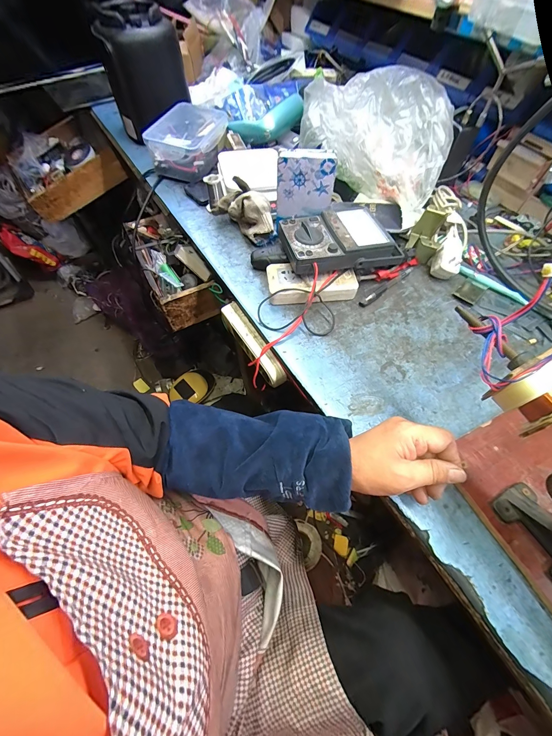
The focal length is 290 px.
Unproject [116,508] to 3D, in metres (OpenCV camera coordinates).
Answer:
(-0.137, 0.121, 0.251)

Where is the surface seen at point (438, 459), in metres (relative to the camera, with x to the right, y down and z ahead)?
(0.172, 0.096, 0.308)

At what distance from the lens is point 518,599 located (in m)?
0.30

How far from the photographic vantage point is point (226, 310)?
53.1cm

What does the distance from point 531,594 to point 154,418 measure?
0.44 metres

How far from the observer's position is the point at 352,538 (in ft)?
3.35

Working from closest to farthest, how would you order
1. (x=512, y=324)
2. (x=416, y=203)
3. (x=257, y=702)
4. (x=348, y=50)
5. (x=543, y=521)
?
1. (x=543, y=521)
2. (x=257, y=702)
3. (x=512, y=324)
4. (x=416, y=203)
5. (x=348, y=50)

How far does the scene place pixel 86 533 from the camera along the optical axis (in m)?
0.22

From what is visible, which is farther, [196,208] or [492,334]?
[196,208]

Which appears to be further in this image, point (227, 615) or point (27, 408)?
point (227, 615)

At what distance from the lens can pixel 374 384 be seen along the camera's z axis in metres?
0.43

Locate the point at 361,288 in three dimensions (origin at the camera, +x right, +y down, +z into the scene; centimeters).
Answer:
(15.3, -14.3, 52.2)

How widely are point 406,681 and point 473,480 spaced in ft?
0.77

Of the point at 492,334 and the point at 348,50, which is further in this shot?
the point at 348,50

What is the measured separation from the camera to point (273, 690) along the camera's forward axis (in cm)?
37.1

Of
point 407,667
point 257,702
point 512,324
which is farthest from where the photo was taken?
point 512,324

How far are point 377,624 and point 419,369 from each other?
1.138 feet

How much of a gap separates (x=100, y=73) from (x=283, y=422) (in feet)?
3.71

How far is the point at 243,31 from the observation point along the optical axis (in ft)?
2.83

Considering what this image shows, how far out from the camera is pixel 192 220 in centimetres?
63.1

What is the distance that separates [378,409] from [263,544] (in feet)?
0.87

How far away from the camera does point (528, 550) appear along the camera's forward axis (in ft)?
1.02

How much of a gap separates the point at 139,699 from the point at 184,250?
0.67m
